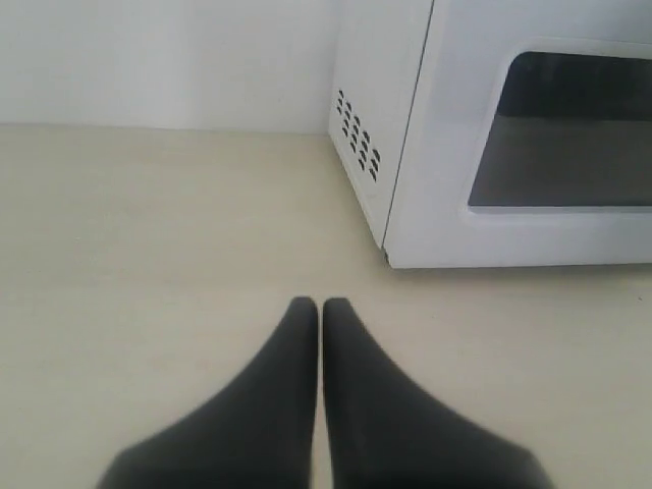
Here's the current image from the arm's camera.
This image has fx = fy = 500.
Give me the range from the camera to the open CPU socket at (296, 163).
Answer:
I don't see the open CPU socket anywhere in the frame.
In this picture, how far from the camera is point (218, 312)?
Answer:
About 38.5 cm.
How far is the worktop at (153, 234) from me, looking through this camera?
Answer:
45.9 cm, roughly.
